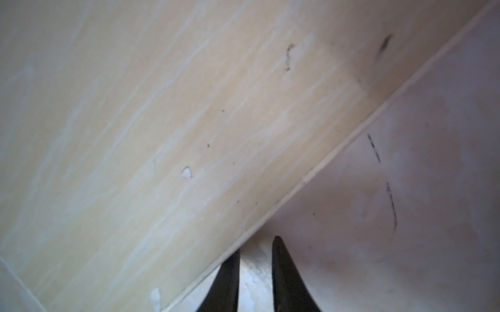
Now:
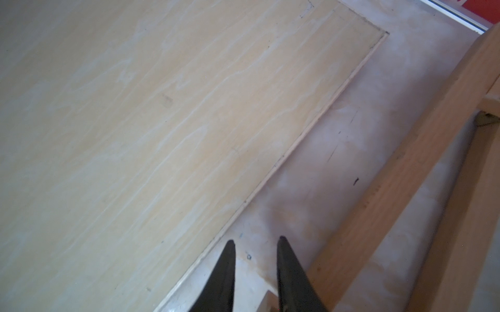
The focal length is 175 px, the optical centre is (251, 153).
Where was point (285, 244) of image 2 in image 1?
on the gripper
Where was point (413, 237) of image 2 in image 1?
out of view
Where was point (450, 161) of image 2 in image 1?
out of view
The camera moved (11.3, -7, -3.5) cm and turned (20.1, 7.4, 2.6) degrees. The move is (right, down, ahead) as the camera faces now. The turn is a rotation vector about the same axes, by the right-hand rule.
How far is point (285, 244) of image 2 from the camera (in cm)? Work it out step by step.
Same point in image 1: it moves with the camera, so can't triangulate
Estimated depth ≈ 9.1 cm
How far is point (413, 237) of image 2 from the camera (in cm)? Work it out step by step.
Same point in image 1: out of view, so can't triangulate
Estimated depth ≈ 12.5 cm
